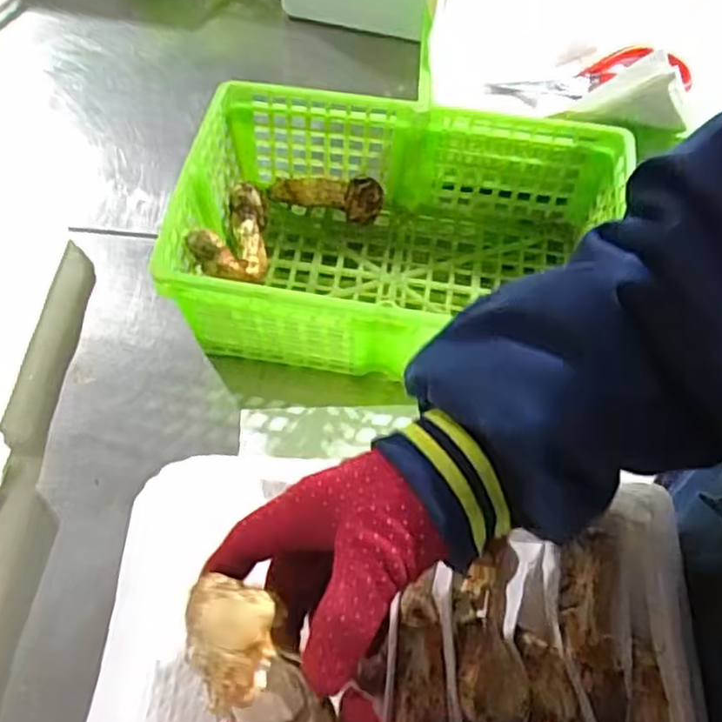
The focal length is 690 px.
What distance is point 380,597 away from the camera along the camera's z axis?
27.3cm

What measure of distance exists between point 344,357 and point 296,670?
290 millimetres

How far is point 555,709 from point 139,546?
0.26 meters

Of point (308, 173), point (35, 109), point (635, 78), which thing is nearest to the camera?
point (635, 78)

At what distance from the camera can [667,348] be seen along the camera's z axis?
28.9 centimetres

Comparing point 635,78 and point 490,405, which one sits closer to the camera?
point 490,405

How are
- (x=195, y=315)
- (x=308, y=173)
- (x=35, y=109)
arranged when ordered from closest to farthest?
(x=195, y=315) → (x=308, y=173) → (x=35, y=109)

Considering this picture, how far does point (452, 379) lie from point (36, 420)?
41.5 cm

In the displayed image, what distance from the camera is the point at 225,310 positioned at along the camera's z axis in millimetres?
498

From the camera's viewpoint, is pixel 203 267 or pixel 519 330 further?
pixel 203 267

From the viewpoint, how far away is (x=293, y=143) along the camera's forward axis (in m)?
0.62

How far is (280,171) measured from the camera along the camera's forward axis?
63.3cm

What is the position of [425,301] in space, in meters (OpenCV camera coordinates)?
(0.055, -0.051, 0.595)

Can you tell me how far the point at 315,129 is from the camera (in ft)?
1.98

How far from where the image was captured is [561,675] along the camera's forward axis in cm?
35.8

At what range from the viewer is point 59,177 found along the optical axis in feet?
2.19

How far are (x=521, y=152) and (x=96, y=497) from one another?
0.44 m

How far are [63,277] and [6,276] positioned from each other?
48mm

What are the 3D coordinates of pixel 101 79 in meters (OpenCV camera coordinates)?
(-0.282, -0.304, 0.743)

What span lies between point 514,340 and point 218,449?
12.72 inches

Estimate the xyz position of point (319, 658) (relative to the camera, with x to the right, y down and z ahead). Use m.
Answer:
(-0.017, 0.120, 0.270)

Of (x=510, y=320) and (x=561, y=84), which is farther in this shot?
(x=561, y=84)

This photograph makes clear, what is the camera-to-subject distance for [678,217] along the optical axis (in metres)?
0.32
